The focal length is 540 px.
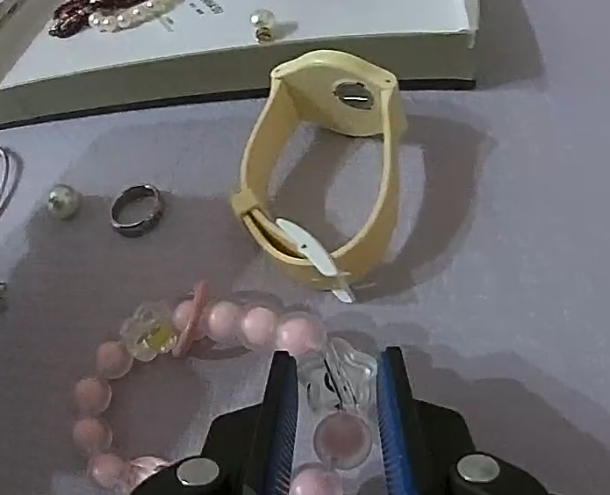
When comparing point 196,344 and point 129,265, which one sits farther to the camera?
point 129,265

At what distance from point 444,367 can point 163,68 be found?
16.2 cm

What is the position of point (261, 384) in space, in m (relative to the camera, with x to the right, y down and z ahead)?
(-0.013, 0.039, 0.151)

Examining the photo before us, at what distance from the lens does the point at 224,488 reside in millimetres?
78

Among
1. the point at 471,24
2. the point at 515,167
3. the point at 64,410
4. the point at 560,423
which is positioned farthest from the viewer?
the point at 471,24

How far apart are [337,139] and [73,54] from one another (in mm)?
185

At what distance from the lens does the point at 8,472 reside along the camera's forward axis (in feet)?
0.478

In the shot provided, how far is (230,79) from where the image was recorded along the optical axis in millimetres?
218

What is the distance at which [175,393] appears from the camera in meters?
0.154

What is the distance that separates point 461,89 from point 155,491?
0.192 m

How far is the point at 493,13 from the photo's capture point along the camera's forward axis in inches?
9.56

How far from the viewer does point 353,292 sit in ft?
0.529

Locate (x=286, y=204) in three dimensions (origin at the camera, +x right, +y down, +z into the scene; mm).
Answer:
(-7, -15, 190)

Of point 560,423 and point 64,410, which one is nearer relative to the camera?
point 560,423

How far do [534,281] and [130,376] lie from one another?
12.8cm

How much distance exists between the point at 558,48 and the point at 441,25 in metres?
0.057

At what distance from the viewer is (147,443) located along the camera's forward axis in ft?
0.480

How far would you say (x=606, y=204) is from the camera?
0.167 m

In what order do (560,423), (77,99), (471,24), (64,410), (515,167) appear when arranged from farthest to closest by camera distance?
1. (77,99)
2. (471,24)
3. (515,167)
4. (64,410)
5. (560,423)

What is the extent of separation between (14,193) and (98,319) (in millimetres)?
92

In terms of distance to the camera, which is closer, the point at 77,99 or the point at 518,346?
the point at 518,346

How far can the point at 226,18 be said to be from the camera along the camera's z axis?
0.896ft

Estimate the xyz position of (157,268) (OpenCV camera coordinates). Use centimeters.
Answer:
(-5.1, 0.7, 18.3)
